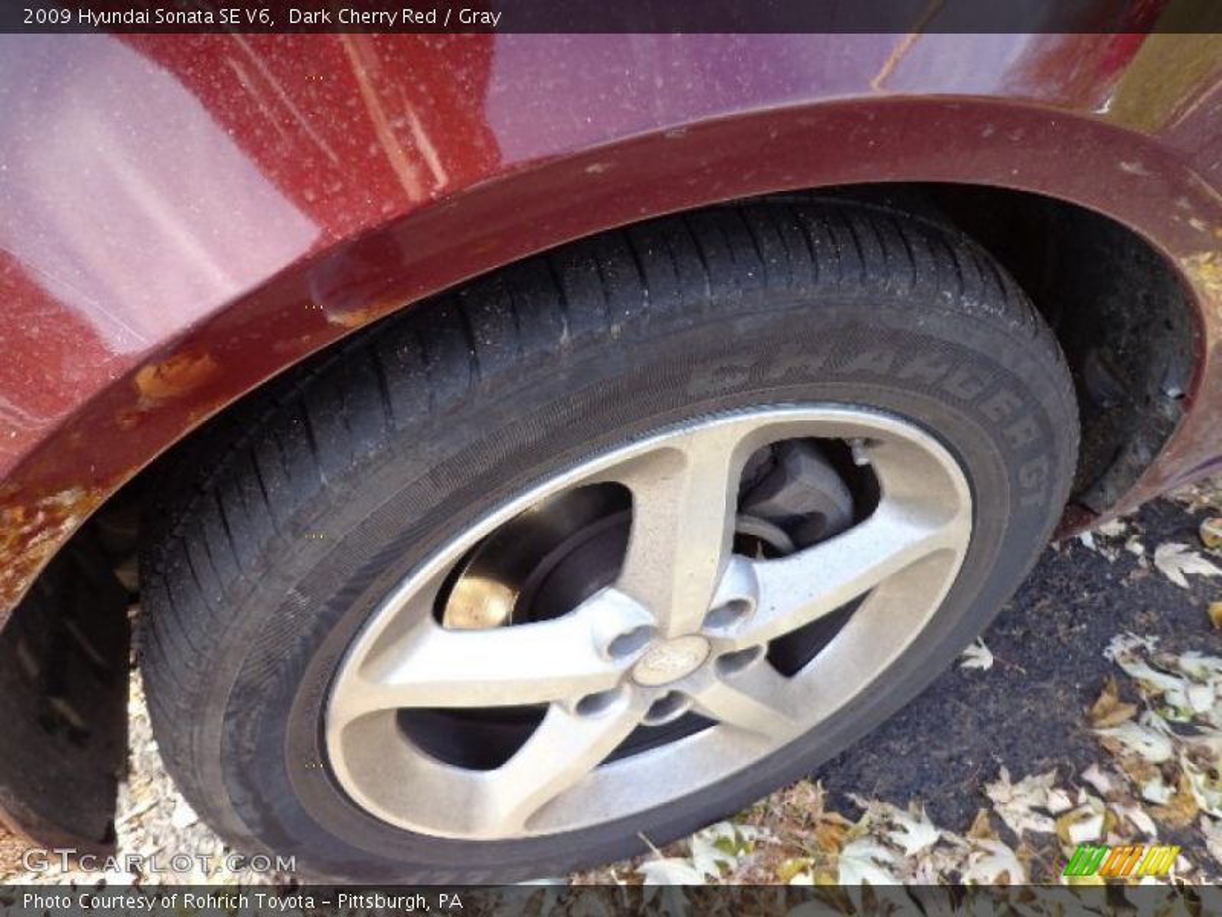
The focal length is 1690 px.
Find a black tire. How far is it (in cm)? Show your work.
Position in the image: (532, 414)
Opposite edges: (150, 667), (1021, 292)
Span in the image = √((1021 − 150)² + (667 − 292)²) = 948 px
Real span ≈ 58.2 cm
Distance from the camera = focal length × real span / span in the image = 1690 × 58.2 / 948 = 103.8 cm
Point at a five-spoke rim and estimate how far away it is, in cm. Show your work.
Position in the image: (651, 635)
Opposite edges: (339, 781), (967, 488)
Span in the image = √((967 − 339)² + (781 − 488)²) = 693 px
Real span ≈ 50.2 cm
Distance from the camera = focal length × real span / span in the image = 1690 × 50.2 / 693 = 122.4 cm
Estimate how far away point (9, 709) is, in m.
1.111
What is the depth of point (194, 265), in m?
0.869
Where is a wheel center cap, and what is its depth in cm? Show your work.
Position in the image: (671, 661)
Opposite edges: (633, 677), (707, 644)
Span in the image = √((707 − 633)² + (677 − 644)²) = 81 px
Real span ≈ 6.0 cm
Distance from the camera = focal length × real span / span in the image = 1690 × 6.0 / 81 = 125.2 cm
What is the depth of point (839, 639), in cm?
136.3
